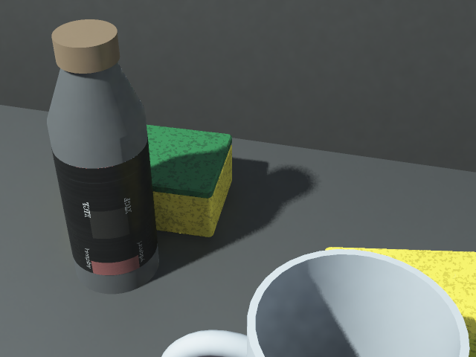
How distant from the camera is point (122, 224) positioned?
0.363 meters

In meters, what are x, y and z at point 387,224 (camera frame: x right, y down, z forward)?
(0.095, 0.029, 0.440)

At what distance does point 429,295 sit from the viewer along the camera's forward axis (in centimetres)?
26.4

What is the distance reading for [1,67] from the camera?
33.26 inches

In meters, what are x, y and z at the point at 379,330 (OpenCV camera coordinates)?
(0.061, 0.065, 0.296)

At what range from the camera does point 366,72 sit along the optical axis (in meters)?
0.730

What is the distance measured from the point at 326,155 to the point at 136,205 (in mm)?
184

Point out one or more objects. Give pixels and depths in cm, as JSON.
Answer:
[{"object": "bottle", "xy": [102, 161], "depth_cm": 33.6}]

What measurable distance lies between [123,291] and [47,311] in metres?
0.042

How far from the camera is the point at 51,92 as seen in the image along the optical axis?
84.9 cm

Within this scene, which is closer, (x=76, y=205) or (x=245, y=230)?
(x=76, y=205)

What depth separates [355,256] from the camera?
10.85 inches

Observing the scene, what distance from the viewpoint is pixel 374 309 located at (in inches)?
11.42

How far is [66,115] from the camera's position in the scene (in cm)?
32.8

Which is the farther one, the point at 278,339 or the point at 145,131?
the point at 145,131

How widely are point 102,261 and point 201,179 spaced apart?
0.078 metres

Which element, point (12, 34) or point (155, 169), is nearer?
point (155, 169)

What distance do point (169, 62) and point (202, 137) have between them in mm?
353
